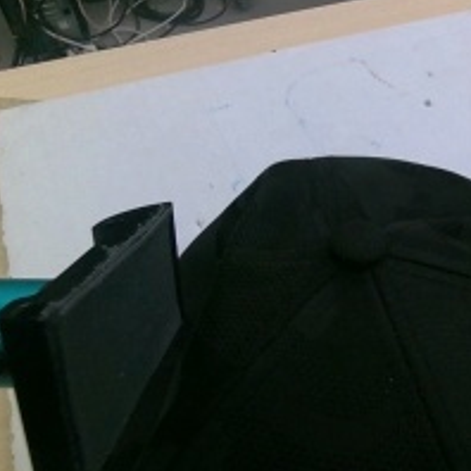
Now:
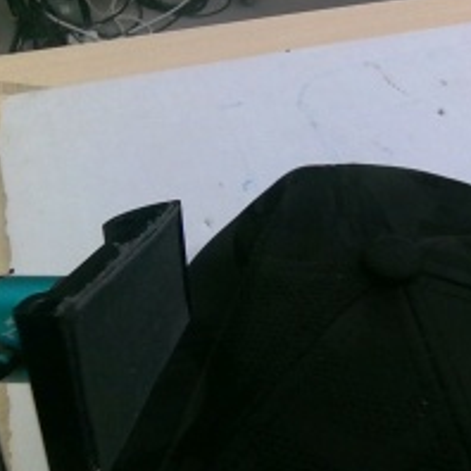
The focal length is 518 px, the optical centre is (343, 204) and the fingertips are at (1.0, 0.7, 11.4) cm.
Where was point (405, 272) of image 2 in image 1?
[371, 256]
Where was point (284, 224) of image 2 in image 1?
[258, 217]
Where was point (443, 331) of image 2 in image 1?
[410, 311]
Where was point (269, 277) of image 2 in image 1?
[241, 267]
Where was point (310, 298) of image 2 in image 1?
[280, 285]
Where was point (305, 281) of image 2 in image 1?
[275, 270]
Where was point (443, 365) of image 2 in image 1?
[409, 343]
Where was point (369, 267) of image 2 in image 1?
[336, 253]
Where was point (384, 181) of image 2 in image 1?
[359, 172]
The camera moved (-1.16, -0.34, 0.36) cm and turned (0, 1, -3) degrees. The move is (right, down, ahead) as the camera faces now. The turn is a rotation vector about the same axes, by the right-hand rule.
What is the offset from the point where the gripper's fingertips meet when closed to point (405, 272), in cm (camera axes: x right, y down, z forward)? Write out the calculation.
In image 1: (371, 256)
Lens distortion: small
Corrected for the turn = (371, 256) rotated by (0, -1, 3) degrees = (359, 257)
Parallax in x = 359 − 405 = -46 px
Pixels from centre = 359 − 343 = 16 px
Depth = (focal length × move right − pixels from centre × move ahead) ÷ parallax = (518 × (-1.16) − 16 × 0.36) ÷ (-46) = (-600.88 − 5.76) ÷ (-46) = -606.64 ÷ (-46) = 13.2 cm
Right of the camera = (x − centre x) × depth ÷ focal length = (405 − 343) × 13.2 ÷ 518 = 1.6 cm
Down from the camera = (y − centre y) × depth ÷ focal length = (272 − 204) × 13.2 ÷ 518 = 1.7 cm
From the fingertips = (right, down, depth) − fingertips = (1.6, 1.7, 13.2) − (1.0, 0.7, 11.4) = (0.6, 1.0, 1.8) cm
Between the fingers? maybe
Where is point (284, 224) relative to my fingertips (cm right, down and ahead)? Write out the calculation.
In image 1: (258, 217)
Lens distortion: small
Corrected for the turn = (258, 217) rotated by (0, -1, 3) degrees = (248, 212)
Parallax in x = 248 − 284 = -36 px
Pixels from centre = 248 − 343 = -95 px
Depth = (focal length × move right − pixels from centre × move ahead) ÷ parallax = (518 × (-1.16) − (-95) × 0.36) ÷ (-36) = (-600.88 − (-34.2)) ÷ (-36) = -566.68 ÷ (-36) = 15.7 cm
Right of the camera = (x − centre x) × depth ÷ focal length = (284 − 343) × 15.7 ÷ 518 = -1.8 cm
Down from the camera = (y − centre y) × depth ÷ focal length = (224 − 204) × 15.7 ÷ 518 = 0.6 cm
From the fingertips = (right, down, depth) − fingertips = (-1.8, 0.6, 15.7) − (1.0, 0.7, 11.4) = (-2.8, -0.1, 4.3) cm
Between the fingers? no
